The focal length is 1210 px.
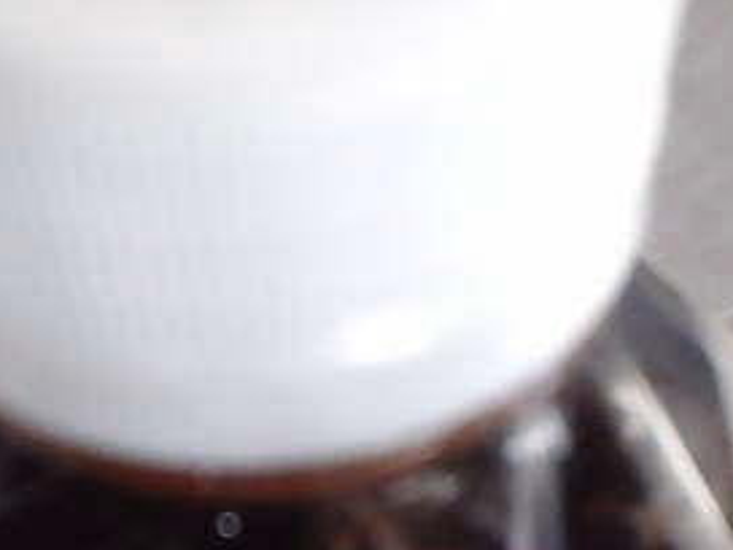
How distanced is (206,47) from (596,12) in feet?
0.557

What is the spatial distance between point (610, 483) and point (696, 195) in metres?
0.282

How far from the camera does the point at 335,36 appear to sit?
0.084 meters

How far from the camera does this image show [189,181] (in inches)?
3.02

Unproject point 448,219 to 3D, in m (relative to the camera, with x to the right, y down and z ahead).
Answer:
(0.009, -0.006, 0.128)

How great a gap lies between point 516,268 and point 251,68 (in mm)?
81

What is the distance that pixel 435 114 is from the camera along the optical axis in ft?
0.305

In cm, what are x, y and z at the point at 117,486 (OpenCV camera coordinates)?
(-2.0, 1.7, 9.7)

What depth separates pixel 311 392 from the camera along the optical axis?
0.116 meters

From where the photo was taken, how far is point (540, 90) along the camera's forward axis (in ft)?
0.738

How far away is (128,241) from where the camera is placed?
77 millimetres

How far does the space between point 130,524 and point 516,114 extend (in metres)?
0.147

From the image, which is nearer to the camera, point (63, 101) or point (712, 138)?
point (63, 101)

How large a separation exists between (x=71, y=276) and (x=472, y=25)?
1.57 inches

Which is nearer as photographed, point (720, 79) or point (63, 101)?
point (63, 101)

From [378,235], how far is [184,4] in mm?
48

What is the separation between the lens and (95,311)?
0.255 feet

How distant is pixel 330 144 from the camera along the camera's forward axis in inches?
3.30

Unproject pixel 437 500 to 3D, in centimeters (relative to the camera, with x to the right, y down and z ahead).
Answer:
(0.6, 1.9, 10.2)

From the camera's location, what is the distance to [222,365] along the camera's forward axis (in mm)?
84
